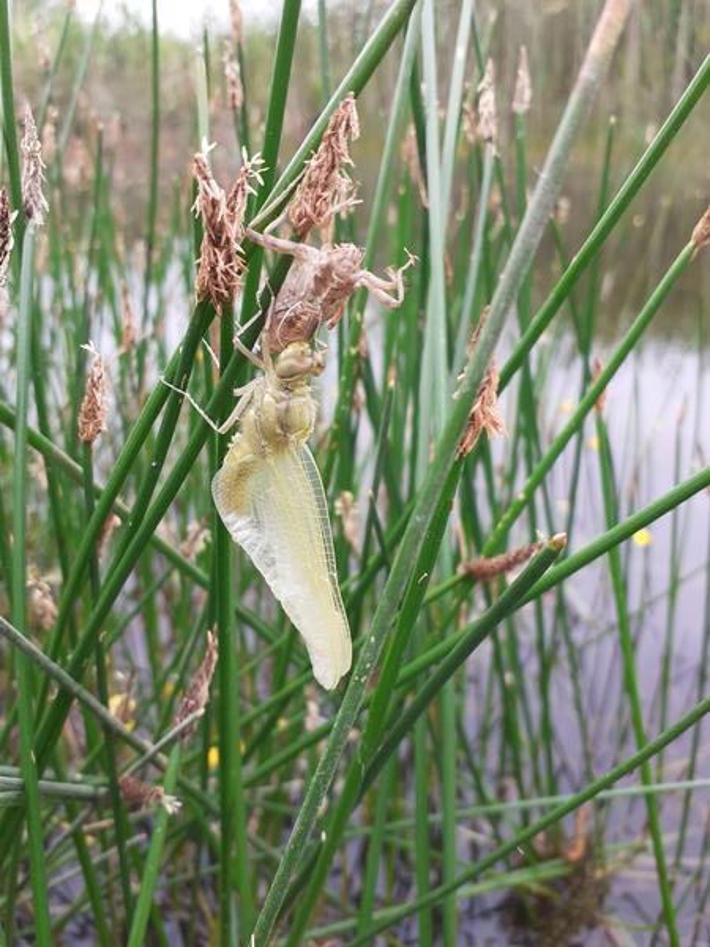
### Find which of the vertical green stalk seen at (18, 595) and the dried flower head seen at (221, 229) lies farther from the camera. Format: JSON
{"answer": "vertical green stalk"}

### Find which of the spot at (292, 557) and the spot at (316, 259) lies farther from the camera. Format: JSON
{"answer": "spot at (292, 557)"}

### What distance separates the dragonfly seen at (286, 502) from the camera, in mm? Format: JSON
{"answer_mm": 214}

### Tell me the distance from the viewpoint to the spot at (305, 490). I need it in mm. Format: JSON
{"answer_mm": 215}

